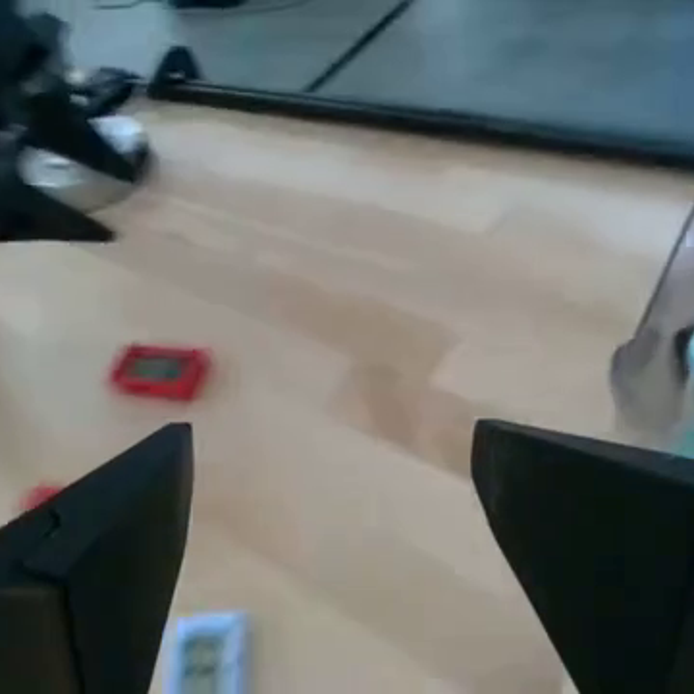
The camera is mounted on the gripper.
Question: How far do I shift left or right to line up with the small red clock at (159, 373)? Report lengths in meters. Roughly is fine.
Answer: 0.09 to the left

Question: If the end effector travels 0.1 m straight along where it's pointed, does it stop short of the small red clock at (159, 373)?
Answer: Yes

